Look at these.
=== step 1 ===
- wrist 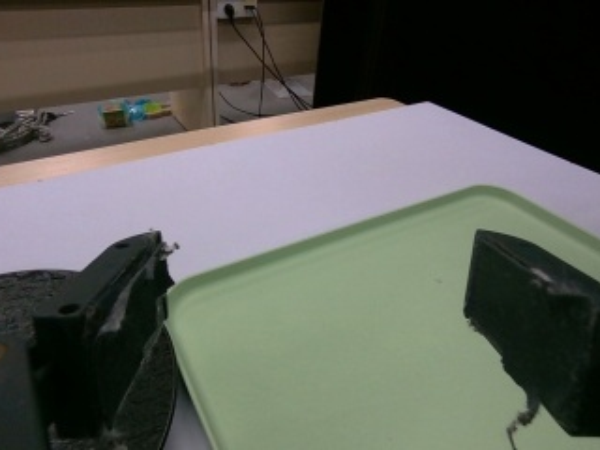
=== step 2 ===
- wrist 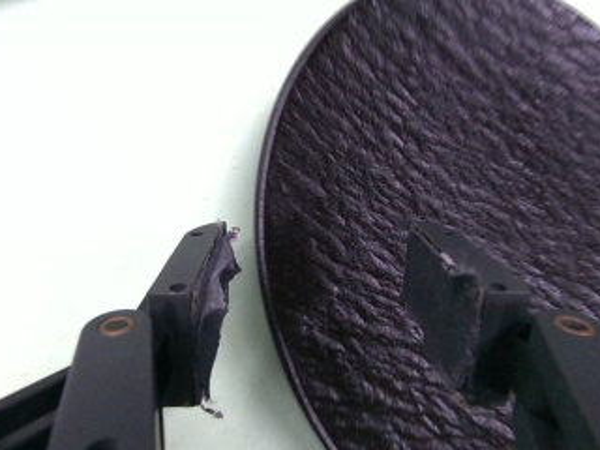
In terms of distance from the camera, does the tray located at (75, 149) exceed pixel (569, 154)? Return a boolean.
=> false
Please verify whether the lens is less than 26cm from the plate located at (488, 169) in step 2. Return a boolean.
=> true
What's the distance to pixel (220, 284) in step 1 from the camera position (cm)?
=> 31.8
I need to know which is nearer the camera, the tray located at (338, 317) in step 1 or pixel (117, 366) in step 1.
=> pixel (117, 366) in step 1
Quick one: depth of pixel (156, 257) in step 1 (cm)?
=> 8.6
